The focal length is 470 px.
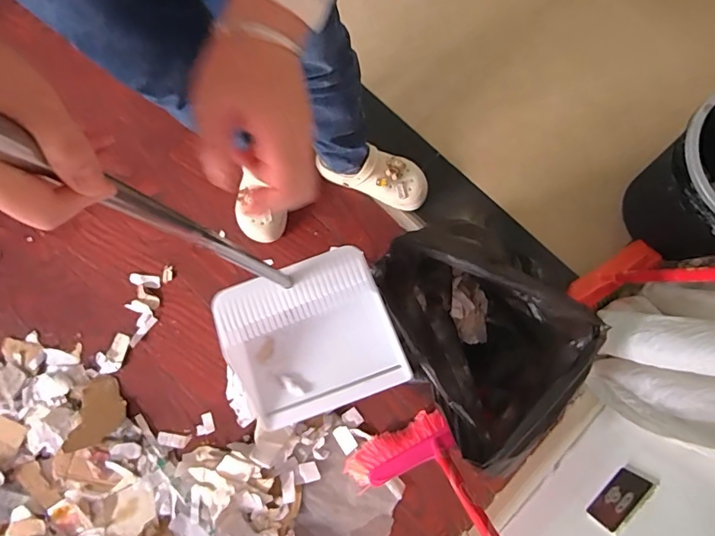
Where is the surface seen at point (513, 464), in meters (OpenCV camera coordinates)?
(0.240, 0.300, 0.702)

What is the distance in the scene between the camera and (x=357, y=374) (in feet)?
2.424

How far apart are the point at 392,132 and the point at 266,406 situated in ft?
2.206

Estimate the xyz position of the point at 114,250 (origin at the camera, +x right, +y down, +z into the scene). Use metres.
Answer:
(-0.512, -0.037, 1.049)

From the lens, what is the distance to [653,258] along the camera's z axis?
0.898 meters

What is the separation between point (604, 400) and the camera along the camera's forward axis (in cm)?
81.8

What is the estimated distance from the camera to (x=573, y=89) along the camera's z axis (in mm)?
1068

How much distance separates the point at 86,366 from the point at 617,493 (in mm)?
989

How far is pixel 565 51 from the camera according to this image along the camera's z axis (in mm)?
1103

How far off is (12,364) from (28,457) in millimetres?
190

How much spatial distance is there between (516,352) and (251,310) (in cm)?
47.7

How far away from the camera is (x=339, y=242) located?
40.62 inches

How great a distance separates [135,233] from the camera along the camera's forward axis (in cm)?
105.7

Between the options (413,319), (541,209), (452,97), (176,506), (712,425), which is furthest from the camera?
(452,97)

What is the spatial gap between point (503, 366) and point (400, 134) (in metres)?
0.574

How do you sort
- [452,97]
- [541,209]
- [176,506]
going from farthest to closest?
[452,97], [541,209], [176,506]

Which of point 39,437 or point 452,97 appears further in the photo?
point 452,97

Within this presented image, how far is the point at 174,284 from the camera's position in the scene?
1035mm

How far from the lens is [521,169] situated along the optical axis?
3.480 ft

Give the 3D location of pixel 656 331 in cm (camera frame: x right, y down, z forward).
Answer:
(41.6, 8.9, 62.5)

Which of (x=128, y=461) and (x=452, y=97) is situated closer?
(x=128, y=461)

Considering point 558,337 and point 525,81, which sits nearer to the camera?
point 558,337

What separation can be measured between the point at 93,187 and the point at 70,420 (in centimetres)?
87.6
